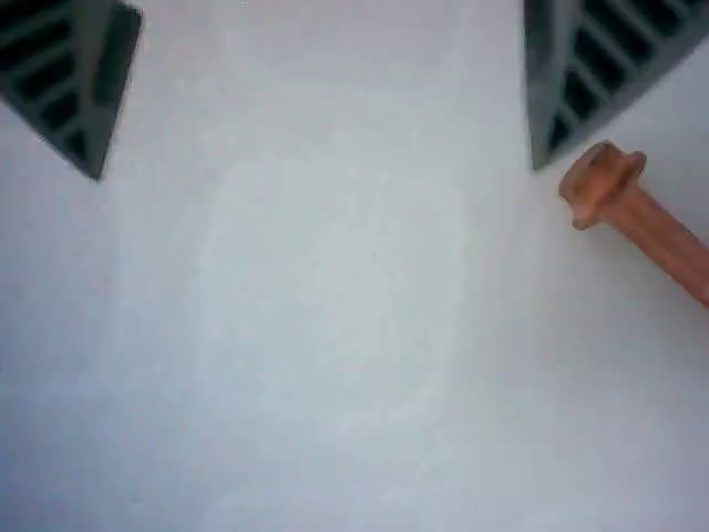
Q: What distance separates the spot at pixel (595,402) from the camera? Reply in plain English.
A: Close to 0.20 meters.
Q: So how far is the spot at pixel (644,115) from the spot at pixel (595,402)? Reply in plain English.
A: About 0.11 meters.
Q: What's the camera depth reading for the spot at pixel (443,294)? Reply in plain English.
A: Looks like 0.20 meters.
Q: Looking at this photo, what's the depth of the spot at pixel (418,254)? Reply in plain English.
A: It's about 0.21 meters away.
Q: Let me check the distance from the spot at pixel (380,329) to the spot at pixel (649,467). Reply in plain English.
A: Best guess: 0.12 meters.
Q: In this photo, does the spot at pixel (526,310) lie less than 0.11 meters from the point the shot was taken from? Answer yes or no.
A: No.
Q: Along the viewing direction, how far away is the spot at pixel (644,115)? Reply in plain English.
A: About 0.18 meters from the camera.
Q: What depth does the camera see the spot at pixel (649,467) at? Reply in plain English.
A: 0.19 meters from the camera.
